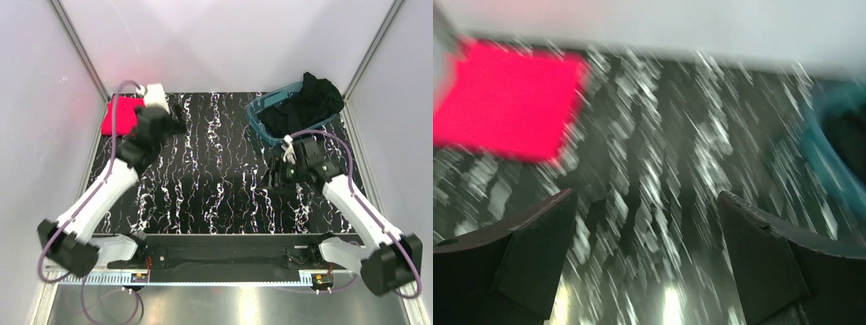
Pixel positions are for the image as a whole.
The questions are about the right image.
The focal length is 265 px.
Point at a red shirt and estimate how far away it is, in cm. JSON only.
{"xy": [507, 105], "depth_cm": 49.8}
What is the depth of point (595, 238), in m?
0.420
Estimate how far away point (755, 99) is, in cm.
55.9
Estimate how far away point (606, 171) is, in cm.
46.6
